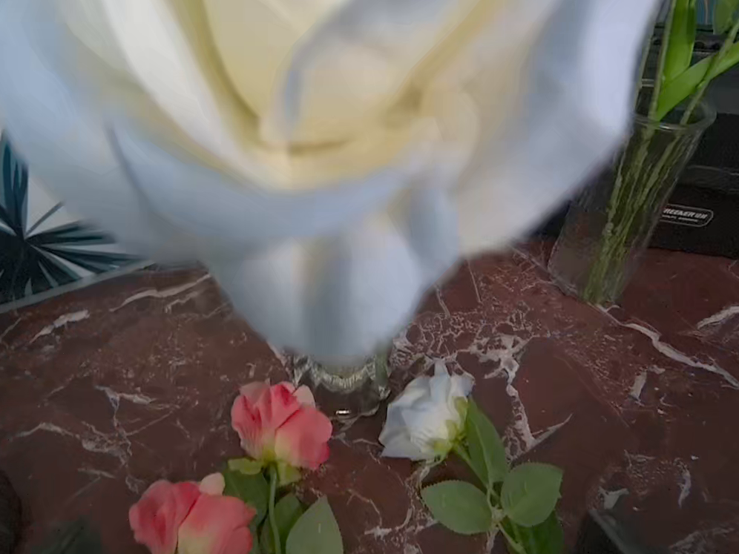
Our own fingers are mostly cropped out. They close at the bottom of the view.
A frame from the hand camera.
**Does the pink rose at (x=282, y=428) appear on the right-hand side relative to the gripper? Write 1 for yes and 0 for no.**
0

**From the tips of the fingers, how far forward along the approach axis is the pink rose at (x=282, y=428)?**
Close to 0.218 m.

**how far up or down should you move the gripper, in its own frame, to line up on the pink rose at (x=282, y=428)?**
Move the gripper 0.194 m down.

